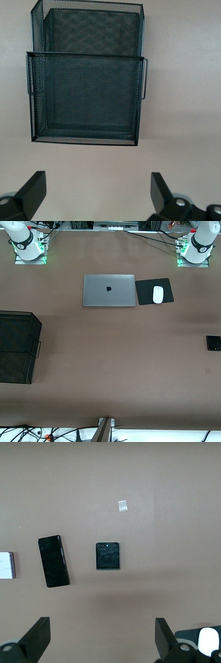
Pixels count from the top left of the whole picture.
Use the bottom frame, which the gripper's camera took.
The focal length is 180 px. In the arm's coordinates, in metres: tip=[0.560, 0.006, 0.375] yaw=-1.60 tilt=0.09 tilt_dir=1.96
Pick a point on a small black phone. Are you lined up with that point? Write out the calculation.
Small black phone: at (108, 555)
Where the gripper would land: (121, 559)
Gap right in the image ≈ -0.039 m
Gap up in the image ≈ 0.012 m
Image right, in the arm's axes = (cos(yaw), sin(yaw)) = (cos(-1.60), sin(-1.60)) = (-0.029, -1.000)
Image up, in the arm's axes = (-sin(yaw), cos(yaw)) = (1.000, -0.029)
Move = gap right × image right + gap up × image up = -0.039 × (-0.029, -1.000) + 0.012 × (1.000, -0.029) = (0.013, 0.039) m
New position = tip + move = (0.560, 0.006) + (0.013, 0.039) = (0.573, 0.045) m
Distance to move = √(0.013² + 0.039²) = 0.041 m
Lined up (within 0.02 m)? 0.041 ≥ 0.02, so no
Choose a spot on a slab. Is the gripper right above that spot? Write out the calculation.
Slab: at (53, 560)
Where the gripper would land: (121, 559)
Gap right in the image ≈ -0.210 m
Gap up in the image ≈ -0.003 m
Image right, in the arm's axes = (cos(yaw), sin(yaw)) = (cos(-1.60), sin(-1.60)) = (-0.029, -1.000)
Image up, in the arm's axes = (-sin(yaw), cos(yaw)) = (1.000, -0.029)
Move = gap right × image right + gap up × image up = -0.210 × (-0.029, -1.000) + (-0.003) × (1.000, -0.029) = (0.003, 0.210) m
New position = tip + move = (0.560, 0.006) + (0.003, 0.210) = (0.563, 0.216) m
Distance to move = √(0.003² + 0.210²) = 0.210 m
Lined up (within 0.02 m)? 0.210 ≥ 0.02, so no
